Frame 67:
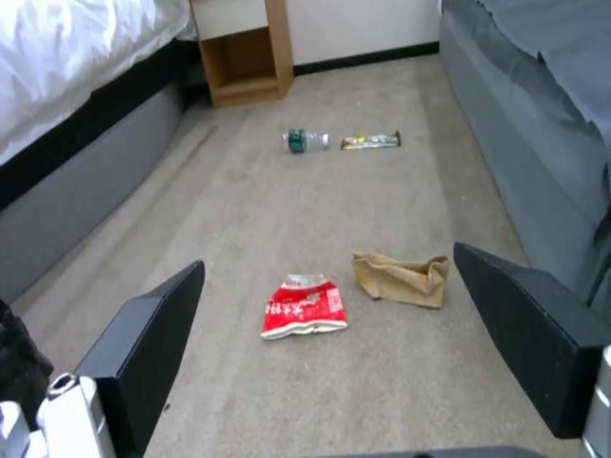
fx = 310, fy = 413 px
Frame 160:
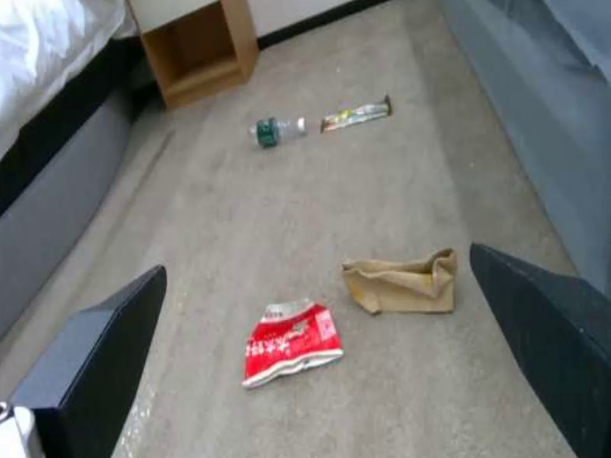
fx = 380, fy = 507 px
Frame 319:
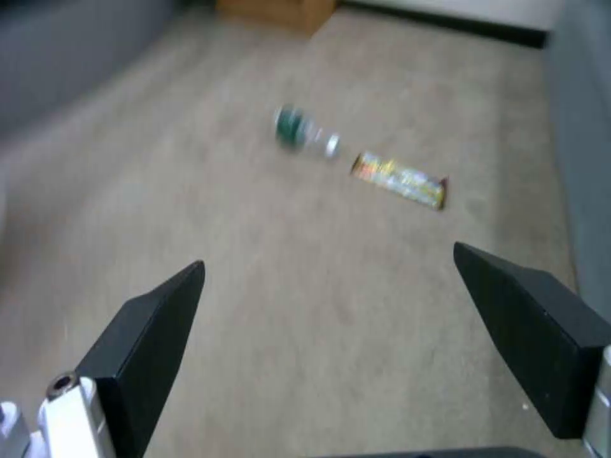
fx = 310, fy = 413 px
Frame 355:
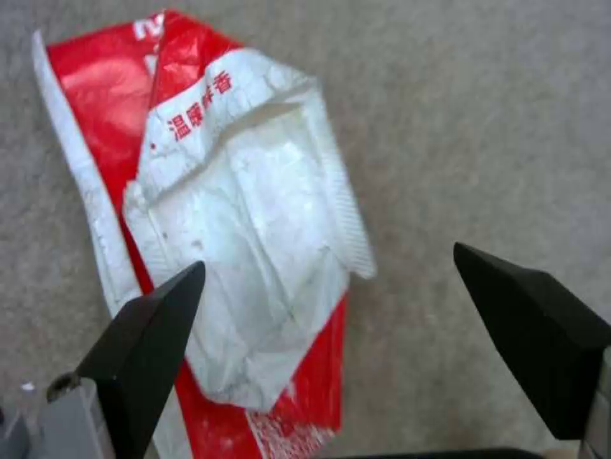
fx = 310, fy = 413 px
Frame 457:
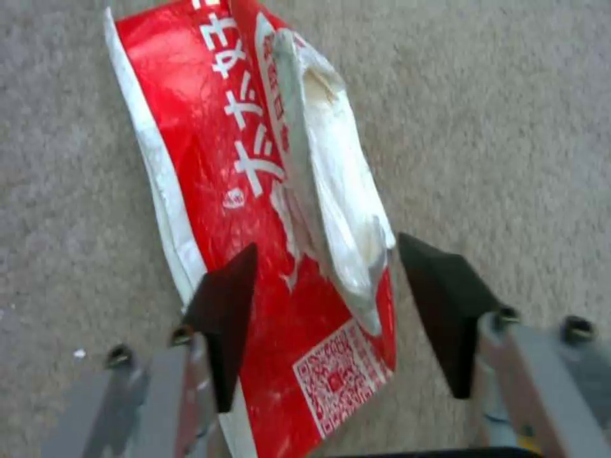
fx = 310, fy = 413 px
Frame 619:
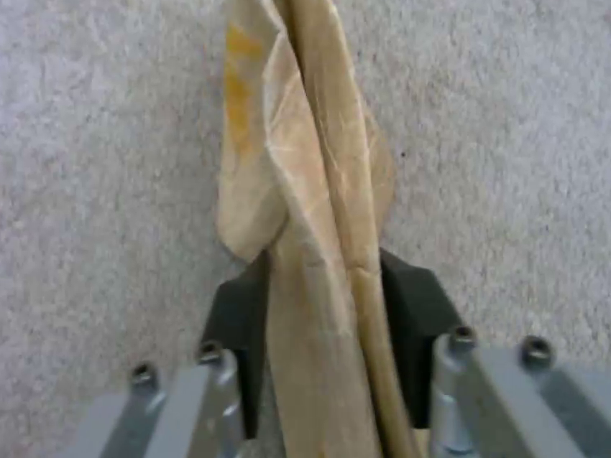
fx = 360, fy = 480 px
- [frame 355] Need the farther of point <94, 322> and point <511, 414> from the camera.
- Point <511, 414>
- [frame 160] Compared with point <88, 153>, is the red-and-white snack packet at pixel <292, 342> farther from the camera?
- No
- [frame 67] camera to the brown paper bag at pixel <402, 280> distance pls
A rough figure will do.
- Approximately 60 centimeters
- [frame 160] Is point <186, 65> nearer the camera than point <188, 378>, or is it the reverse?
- Point <188, 378>
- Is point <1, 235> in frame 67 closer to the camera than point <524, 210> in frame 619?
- No
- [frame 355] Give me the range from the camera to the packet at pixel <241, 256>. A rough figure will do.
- Approximately 12 centimeters
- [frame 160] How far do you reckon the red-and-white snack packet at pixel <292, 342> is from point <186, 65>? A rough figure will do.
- Approximately 151 centimeters
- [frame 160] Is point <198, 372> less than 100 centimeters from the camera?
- Yes
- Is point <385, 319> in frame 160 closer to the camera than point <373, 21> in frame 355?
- No
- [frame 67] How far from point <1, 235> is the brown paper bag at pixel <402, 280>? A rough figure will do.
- Approximately 99 centimeters
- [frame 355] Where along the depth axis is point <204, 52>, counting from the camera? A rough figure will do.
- Approximately 12 centimeters
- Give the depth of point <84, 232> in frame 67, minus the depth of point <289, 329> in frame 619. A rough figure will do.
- 90 centimeters
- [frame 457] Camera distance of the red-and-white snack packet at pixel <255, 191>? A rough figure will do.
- Approximately 13 centimeters
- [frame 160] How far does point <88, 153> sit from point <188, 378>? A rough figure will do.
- Approximately 88 centimeters
